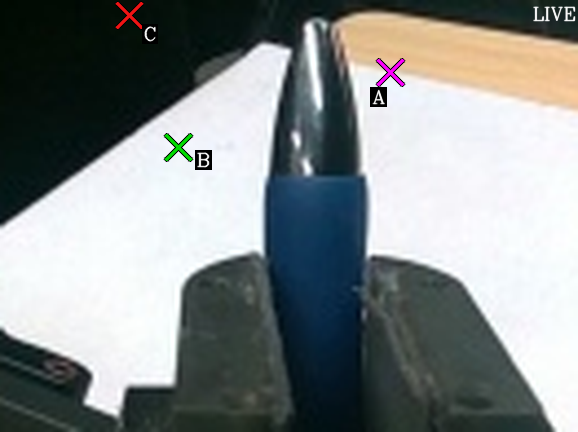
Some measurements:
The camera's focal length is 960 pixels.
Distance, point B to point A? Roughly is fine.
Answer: 13 centimeters.
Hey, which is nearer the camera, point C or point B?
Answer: Point B.
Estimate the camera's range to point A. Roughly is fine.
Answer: 56 centimeters.
